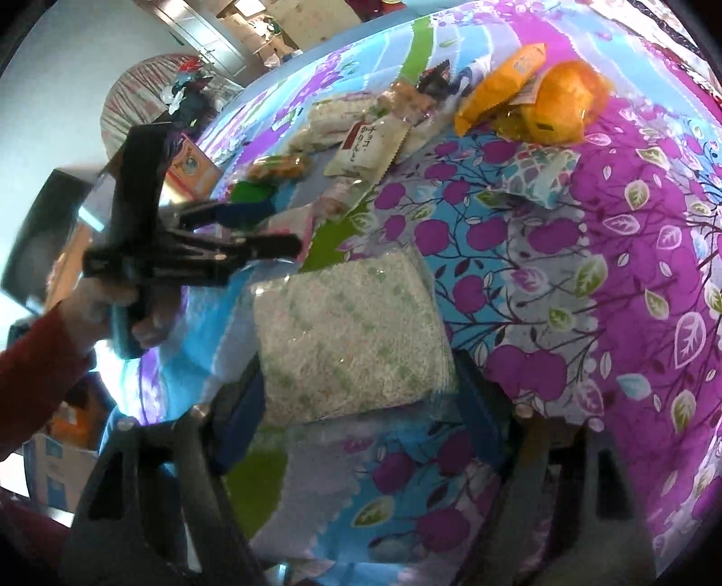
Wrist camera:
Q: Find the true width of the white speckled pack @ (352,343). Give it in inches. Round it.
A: 3 in
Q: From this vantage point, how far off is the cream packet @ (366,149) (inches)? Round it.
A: 8 in
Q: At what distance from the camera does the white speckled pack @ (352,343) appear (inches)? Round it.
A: 4 in
